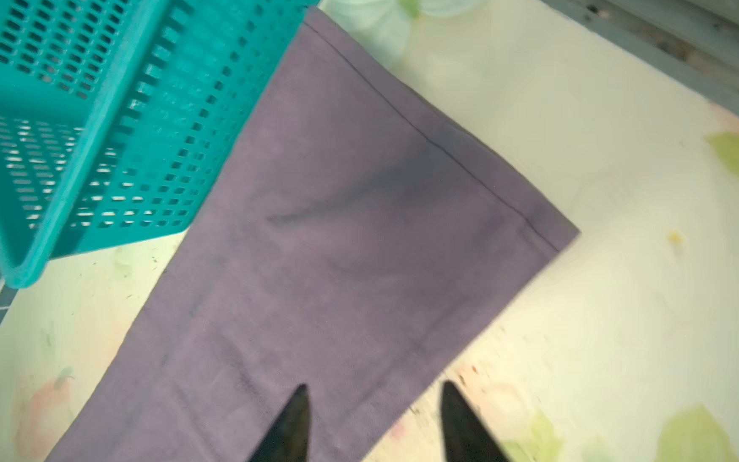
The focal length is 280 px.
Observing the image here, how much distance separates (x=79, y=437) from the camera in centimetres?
32.4

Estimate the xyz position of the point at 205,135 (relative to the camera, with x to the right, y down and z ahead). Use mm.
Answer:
(-124, -68, 216)

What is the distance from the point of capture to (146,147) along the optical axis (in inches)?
7.28

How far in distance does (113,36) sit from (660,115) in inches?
18.30

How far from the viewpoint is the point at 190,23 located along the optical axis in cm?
16.1

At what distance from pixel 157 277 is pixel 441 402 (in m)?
0.308

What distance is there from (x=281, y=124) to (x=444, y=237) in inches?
6.26

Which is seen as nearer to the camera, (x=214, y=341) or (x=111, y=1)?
(x=214, y=341)

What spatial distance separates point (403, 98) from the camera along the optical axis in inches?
7.71

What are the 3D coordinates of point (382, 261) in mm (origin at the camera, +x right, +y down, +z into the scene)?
(9, 19, 190)

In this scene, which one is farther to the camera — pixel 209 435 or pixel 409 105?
pixel 209 435

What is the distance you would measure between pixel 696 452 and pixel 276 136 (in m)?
0.299

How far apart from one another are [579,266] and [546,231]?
0.88 inches

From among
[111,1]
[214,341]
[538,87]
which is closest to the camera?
[538,87]

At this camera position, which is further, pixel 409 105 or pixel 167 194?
pixel 167 194

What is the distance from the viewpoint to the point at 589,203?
0.149 meters

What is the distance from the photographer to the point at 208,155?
23.0 cm

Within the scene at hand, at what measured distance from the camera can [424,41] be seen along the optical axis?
0.194m

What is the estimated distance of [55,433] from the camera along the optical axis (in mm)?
355

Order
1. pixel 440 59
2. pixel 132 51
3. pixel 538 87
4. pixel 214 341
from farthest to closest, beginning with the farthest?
pixel 214 341, pixel 440 59, pixel 538 87, pixel 132 51

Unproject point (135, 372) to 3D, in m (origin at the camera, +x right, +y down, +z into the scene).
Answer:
(-0.239, 0.134, 0.290)

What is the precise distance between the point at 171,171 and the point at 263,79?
0.318ft

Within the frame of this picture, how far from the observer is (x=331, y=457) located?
7.55 inches
